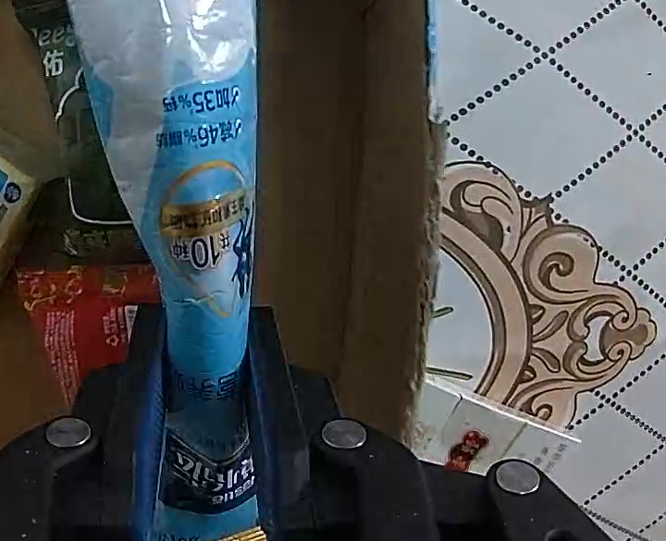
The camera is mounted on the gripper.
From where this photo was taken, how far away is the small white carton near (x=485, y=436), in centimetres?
26.7 centimetres
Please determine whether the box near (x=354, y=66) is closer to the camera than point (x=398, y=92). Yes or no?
No
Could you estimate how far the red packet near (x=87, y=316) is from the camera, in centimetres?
20.8 centimetres
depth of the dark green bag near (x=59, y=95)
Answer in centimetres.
17.4 centimetres
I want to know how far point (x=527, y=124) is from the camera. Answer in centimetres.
24.4 centimetres
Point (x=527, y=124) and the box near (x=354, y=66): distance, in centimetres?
8.5 centimetres
